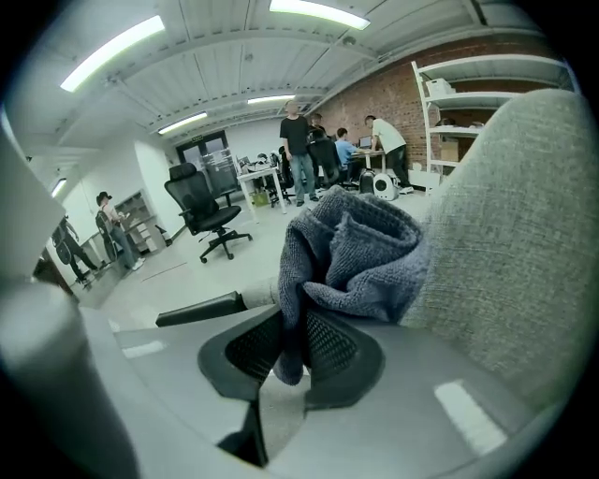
Range to the armrest near x=202, y=308?
(1) 128 millimeters
(2) 60 millimeters

(1)

Tell me the distance from the camera to the cloth near x=352, y=248.
(1) 165 millimeters
(2) 81 millimeters
(3) 39 millimeters

(2)

Estimate the camera's range to the spot at pixel x=234, y=182.
(1) 1409 millimeters
(2) 9539 millimeters
(3) 5043 millimeters
(4) 2666 millimeters

(3)

how far behind the spot at pixel x=380, y=295, depth-wise, is the spot at pixel x=327, y=113?
(1) 2449 millimeters
(2) 3478 millimeters

(2)

Can you tell how far the spot at pixel x=380, y=262 is from the camera?
(1) 200 millimeters
(2) 320 millimeters
(3) 78 millimeters
(4) 125 millimeters

(3)

For this image, is the camera closer to the spot at pixel x=228, y=135 or not, when compared with the spot at pixel x=265, y=167?
(1) No
(2) Yes

(1)

Estimate the camera's range to the spot at pixel x=345, y=240.
(1) 147 millimeters
(2) 82 millimeters

(2)

